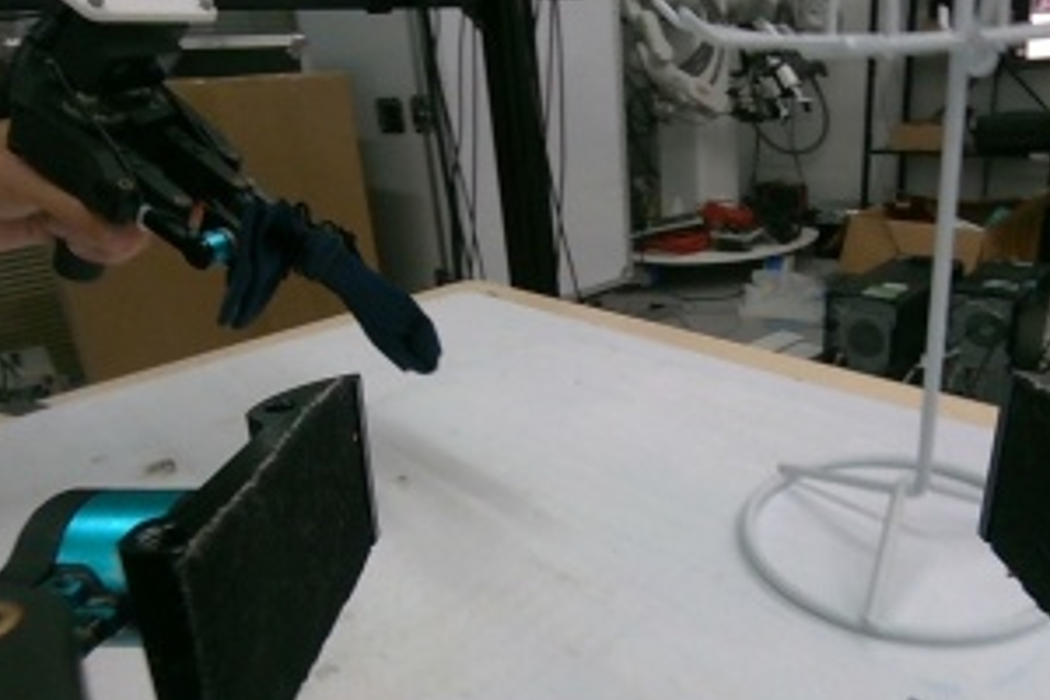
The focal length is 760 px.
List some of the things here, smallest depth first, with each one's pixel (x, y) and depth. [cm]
1. black cloth: [278, 239], 33.2 cm
2. cardboard box: [908, 134], 296.1 cm

